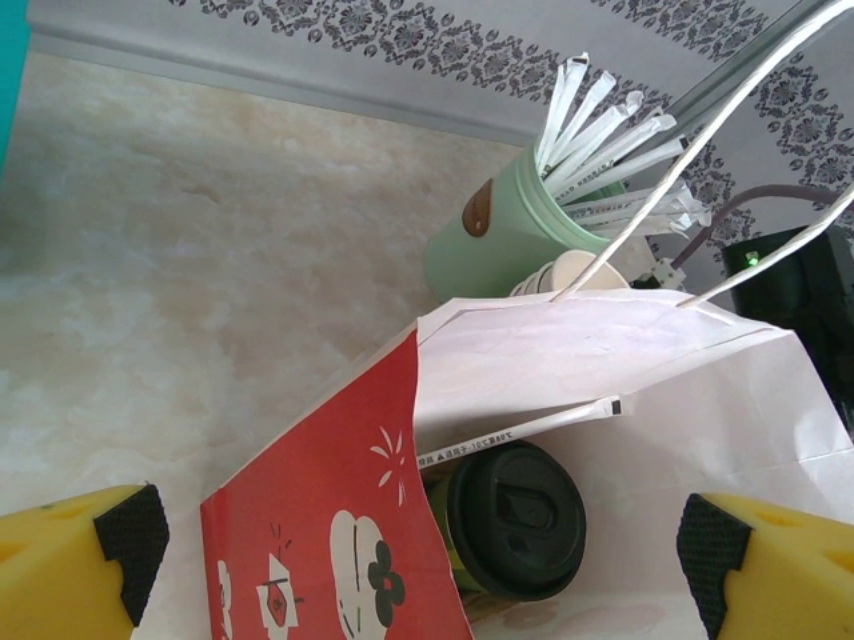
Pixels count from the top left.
**Question:** With 30 cm more along my pointing direction, would I still be short of the wrapped white stick @ x=534, y=424? Yes or no?
**Answer:** no

**Question:** Determine if the end effector, advanced 30 cm along its pointing direction, would still be short of the takeout coffee @ x=514, y=520. Yes or no?
**Answer:** no

**Question:** What horizontal-and-vertical displacement aligns the gripper with the takeout coffee @ x=514, y=520? In centimeters, please.
**Answer:** right 5.0 cm / down 14.6 cm

